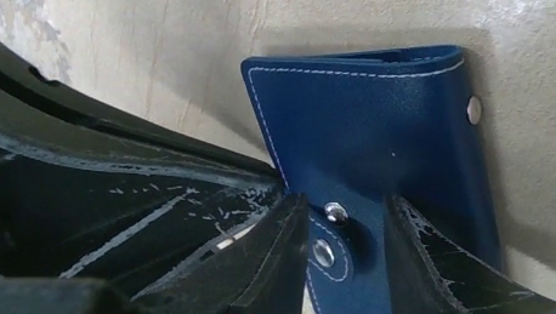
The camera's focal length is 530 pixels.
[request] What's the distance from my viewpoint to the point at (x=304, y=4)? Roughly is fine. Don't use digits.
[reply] fifteen centimetres
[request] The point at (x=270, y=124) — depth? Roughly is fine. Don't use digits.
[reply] seventeen centimetres
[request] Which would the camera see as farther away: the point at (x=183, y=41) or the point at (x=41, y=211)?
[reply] the point at (x=183, y=41)
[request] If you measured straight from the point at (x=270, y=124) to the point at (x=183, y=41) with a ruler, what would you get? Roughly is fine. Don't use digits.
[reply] six centimetres
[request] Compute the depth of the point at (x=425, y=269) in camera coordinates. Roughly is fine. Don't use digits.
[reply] nine centimetres
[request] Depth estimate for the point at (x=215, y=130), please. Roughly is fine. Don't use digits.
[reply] twenty-two centimetres
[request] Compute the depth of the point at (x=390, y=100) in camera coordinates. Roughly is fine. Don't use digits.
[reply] thirteen centimetres
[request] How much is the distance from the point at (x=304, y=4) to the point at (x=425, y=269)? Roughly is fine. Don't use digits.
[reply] nine centimetres
